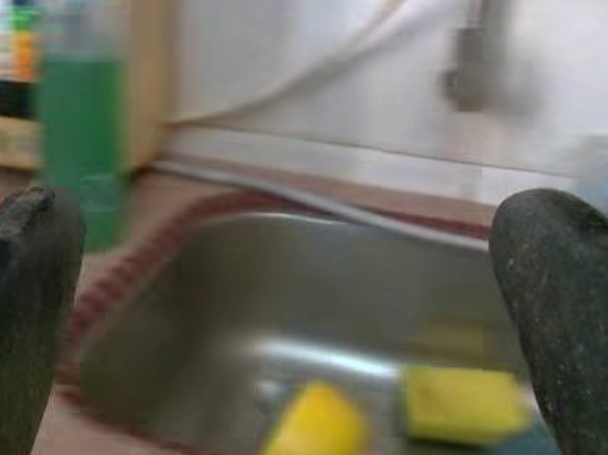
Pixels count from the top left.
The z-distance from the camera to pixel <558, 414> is 9 centimeters.
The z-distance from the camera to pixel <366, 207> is 57 centimeters.
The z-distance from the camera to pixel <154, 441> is 27 centimeters.
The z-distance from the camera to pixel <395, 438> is 53 centimeters.
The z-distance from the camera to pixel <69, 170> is 40 centimeters.
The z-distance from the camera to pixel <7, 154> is 49 centimeters.
